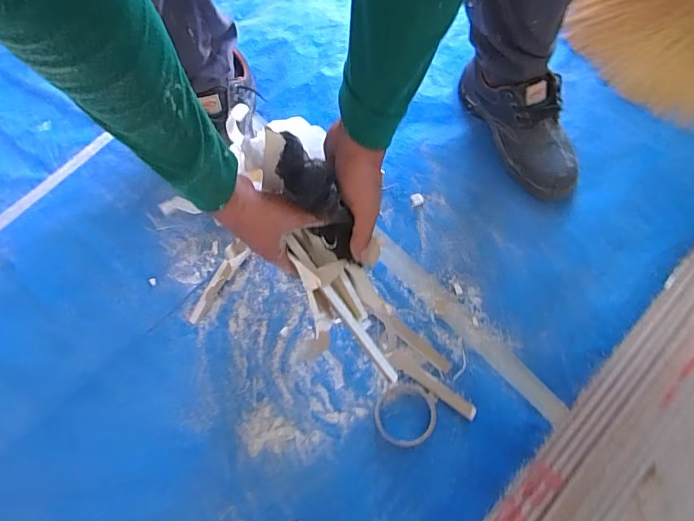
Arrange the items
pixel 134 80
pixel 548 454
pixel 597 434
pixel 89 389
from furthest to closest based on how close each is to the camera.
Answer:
1. pixel 89 389
2. pixel 548 454
3. pixel 597 434
4. pixel 134 80

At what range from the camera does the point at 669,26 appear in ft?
2.789

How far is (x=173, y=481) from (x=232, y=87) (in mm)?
589

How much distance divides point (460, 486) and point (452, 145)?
1.771 ft

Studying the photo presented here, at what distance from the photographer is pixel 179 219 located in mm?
780

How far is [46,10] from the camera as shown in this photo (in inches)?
11.08

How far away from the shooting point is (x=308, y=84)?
0.847 metres

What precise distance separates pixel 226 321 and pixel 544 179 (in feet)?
1.807

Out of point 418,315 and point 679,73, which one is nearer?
point 418,315

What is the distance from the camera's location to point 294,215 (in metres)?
0.482

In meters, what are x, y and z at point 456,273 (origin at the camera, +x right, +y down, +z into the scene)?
(0.174, 0.021, 0.742)

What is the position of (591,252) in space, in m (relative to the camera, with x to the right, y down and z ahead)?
(0.384, -0.013, 0.737)

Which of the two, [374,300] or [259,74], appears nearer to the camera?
[374,300]

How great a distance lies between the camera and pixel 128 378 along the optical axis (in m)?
0.714

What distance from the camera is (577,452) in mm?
571

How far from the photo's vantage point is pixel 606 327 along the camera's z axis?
703mm

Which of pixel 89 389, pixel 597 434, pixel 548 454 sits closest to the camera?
pixel 597 434

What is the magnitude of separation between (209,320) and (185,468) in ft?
0.697

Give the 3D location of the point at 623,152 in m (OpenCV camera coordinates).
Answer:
(0.472, -0.185, 0.801)

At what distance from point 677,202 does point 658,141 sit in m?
0.114

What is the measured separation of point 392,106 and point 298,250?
0.633ft

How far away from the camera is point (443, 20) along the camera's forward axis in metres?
0.343
